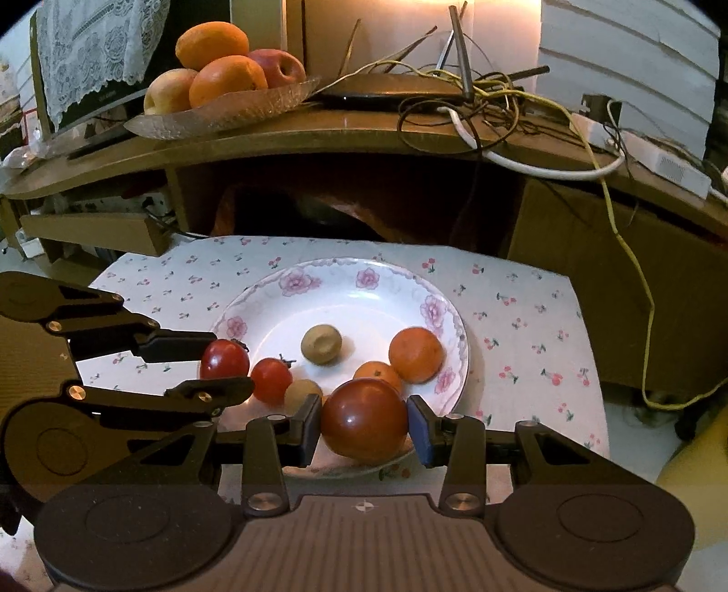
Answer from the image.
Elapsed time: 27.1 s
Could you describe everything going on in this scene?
A dark gripper holds a round reddish-brown tomato over a flowered plate with small round fruits, while another gripper at the left holds a small red tomato. The plate sits on a white floral-patterned cloth. Behind it, a wooden surface holds a glass dish of fruit, a dark device with antennas and a tangle of cables.

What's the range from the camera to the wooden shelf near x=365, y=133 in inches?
10.4 inches

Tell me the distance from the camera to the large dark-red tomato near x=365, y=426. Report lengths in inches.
4.9 inches

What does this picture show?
Two dark grippers are holding tomatoes over a flowered plate of small round fruits on a patterned cloth.

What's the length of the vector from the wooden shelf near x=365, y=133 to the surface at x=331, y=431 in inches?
9.8 inches

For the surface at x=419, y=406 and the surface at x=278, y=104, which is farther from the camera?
The surface at x=278, y=104

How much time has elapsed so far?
The elapsed time is 27.1 s.

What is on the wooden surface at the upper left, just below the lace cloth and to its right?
A glass dish of fruit

